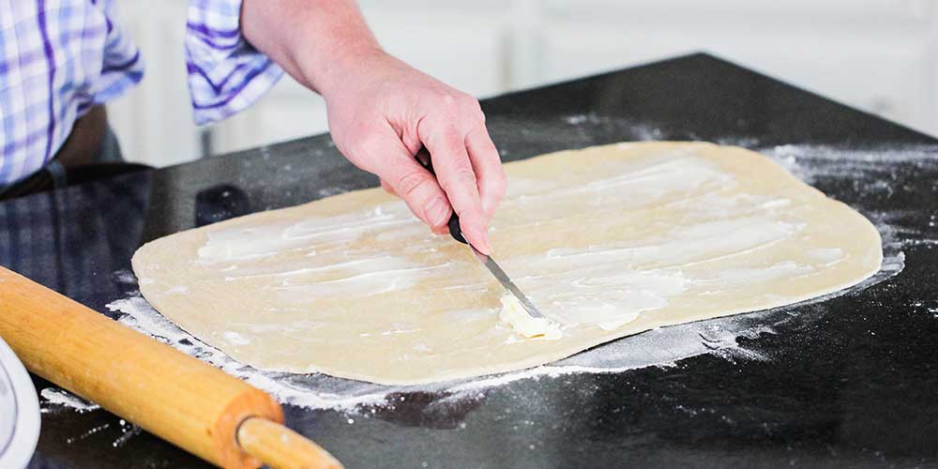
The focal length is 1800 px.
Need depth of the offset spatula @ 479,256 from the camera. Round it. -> Roughly 120 centimetres.
